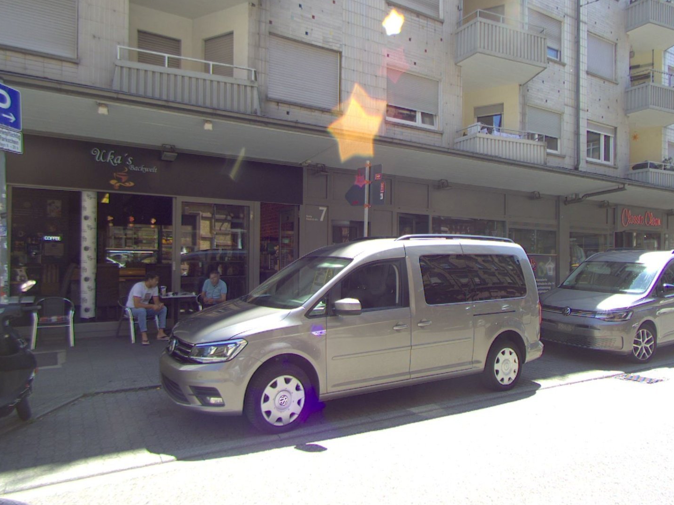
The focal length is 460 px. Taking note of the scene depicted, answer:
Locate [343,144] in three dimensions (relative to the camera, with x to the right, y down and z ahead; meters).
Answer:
(0.13, -2.03, 9.06)

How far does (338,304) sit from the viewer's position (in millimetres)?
4649

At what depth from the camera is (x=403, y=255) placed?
5.09 metres

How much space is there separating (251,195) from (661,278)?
25.2 ft

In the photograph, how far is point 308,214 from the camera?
1041 centimetres

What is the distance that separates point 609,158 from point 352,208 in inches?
429

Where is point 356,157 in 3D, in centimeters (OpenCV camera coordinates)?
(42, -198, 995)

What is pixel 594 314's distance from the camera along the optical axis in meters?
7.72

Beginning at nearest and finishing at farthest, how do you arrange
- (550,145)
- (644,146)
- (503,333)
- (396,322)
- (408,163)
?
(396,322)
(503,333)
(408,163)
(550,145)
(644,146)

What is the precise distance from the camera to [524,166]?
1126 centimetres

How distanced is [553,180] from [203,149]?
9444 millimetres

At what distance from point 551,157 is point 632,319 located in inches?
235

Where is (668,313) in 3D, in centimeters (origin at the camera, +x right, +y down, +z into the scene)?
(568, 101, 791)

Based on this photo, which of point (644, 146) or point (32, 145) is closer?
point (32, 145)

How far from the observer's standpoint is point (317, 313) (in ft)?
14.9

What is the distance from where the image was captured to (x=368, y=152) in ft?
31.9

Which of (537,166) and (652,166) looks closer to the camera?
(537,166)

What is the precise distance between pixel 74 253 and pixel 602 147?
1682 cm

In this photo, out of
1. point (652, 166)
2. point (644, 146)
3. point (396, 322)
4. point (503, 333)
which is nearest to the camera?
point (396, 322)

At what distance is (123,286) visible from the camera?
876 centimetres

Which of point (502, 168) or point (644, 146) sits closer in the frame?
point (502, 168)

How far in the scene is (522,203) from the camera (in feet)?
45.9

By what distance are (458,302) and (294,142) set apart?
4.91 meters
